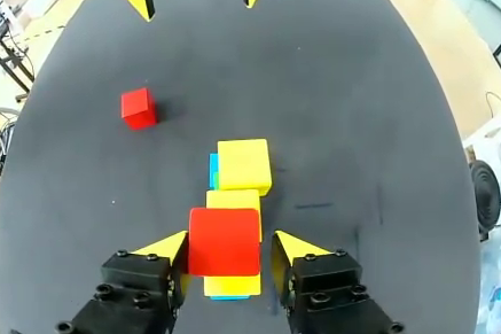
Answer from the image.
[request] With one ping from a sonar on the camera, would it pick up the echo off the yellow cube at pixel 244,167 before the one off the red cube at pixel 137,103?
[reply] Yes
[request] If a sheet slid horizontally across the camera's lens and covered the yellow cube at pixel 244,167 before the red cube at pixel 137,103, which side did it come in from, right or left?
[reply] Right
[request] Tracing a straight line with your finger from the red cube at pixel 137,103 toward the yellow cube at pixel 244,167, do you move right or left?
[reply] Right
